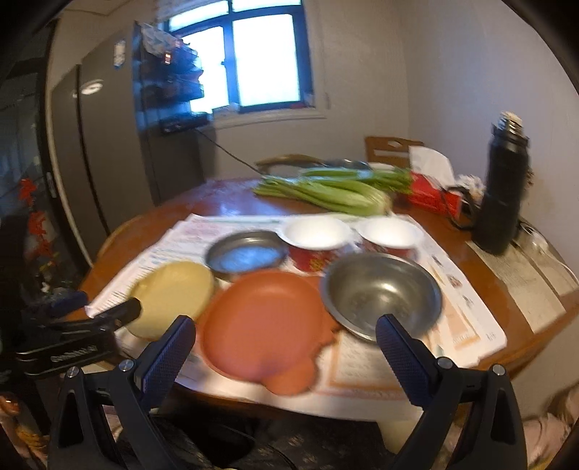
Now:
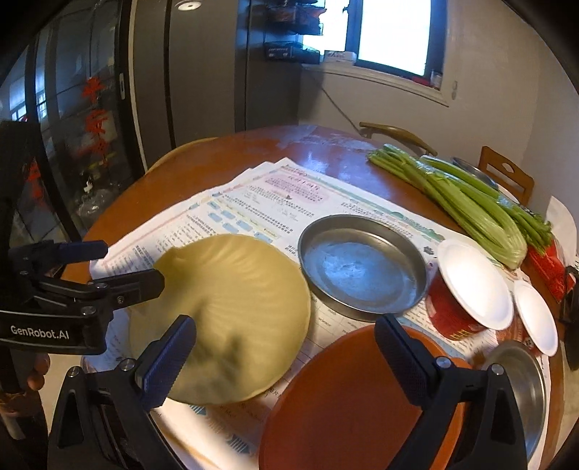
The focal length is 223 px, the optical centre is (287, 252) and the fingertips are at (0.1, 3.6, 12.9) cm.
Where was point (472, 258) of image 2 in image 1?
[315, 222]
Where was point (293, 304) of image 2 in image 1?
[204, 282]
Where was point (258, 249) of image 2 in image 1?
[185, 266]
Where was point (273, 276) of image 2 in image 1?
[193, 275]
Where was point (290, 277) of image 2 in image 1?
[201, 271]
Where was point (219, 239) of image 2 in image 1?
[161, 268]
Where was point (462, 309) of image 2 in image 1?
[304, 250]
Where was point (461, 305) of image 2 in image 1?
[302, 248]
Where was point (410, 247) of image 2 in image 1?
[274, 235]
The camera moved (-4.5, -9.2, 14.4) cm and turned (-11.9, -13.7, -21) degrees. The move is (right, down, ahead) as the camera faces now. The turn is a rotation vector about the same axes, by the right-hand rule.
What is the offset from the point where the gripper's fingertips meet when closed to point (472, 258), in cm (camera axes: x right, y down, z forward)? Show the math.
Same point in image 1: (315, 222)
Lens distortion: too large to triangulate
Depth: about 17.8 cm
Right of the camera: about 20.0 cm
Down from the camera: about 0.6 cm
From the fingertips = (right, down, depth) - fingertips = (20.0, 0.6, 17.8) - (0.1, 3.6, 12.9) = (19.9, -3.0, 4.9) cm
Between the fingers? no
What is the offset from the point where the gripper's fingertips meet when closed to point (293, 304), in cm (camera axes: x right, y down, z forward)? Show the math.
Same point in image 1: (204, 282)
Lens distortion: small
Without the rotation = (204, 282) rotated by (11.9, 13.7, 21) degrees = (263, 215)
Disparity in y = 215 - 304 = -89 px
Pixels from centre = 215 - 252 = -37 px
Depth = (focal length * move down - pixels from centre * move ahead) / disparity = (223 * (-9.2) - (-37) * 14.4) / (-89) = (-2051.6 - (-532.8)) / (-89) = -1518.8 / (-89) = 17.1 cm
Right of the camera = (x - centre x) * depth / focal length = (293 - 287) * 17.1 / 223 = 0.5 cm
Down from the camera = (y - centre y) * depth / focal length = (304 - 252) * 17.1 / 223 = 4.0 cm
From the fingertips = (right, down, depth) - fingertips = (0.5, 4.0, 17.1) - (0.1, 3.6, 12.9) = (0.4, 0.4, 4.2) cm
Between the fingers? no
